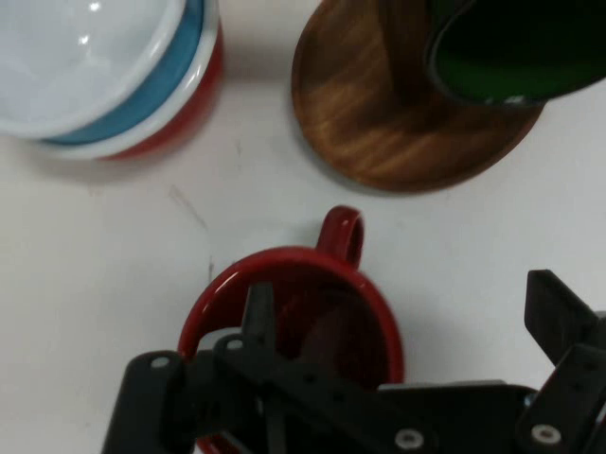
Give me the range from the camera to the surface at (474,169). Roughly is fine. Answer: 31 cm.
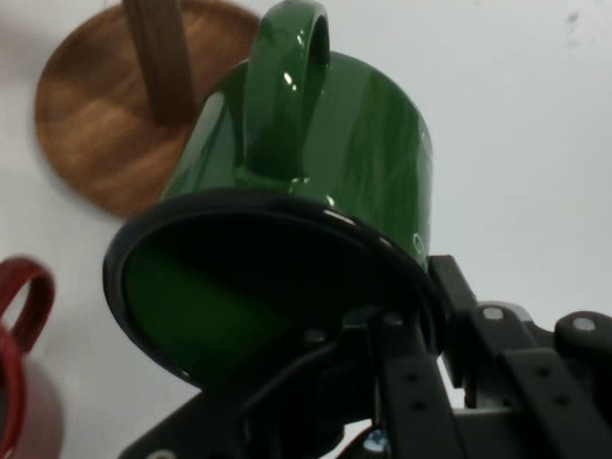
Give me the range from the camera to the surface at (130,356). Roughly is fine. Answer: 35 cm.
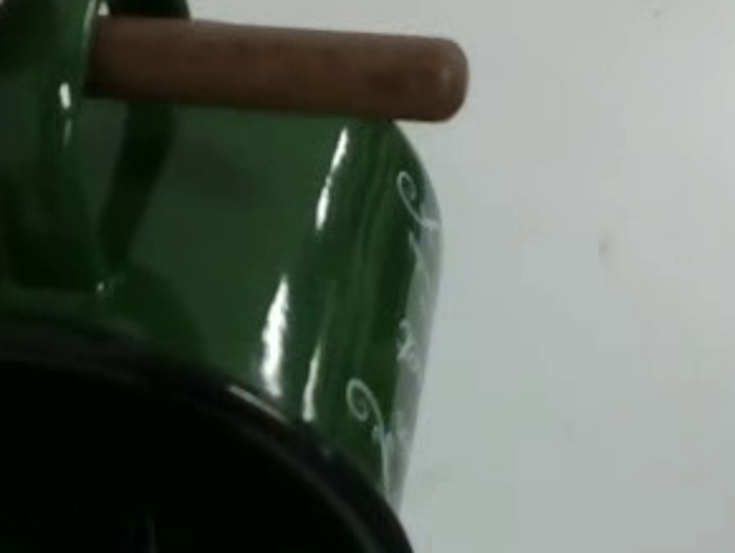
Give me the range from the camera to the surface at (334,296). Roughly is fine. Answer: 21 cm.
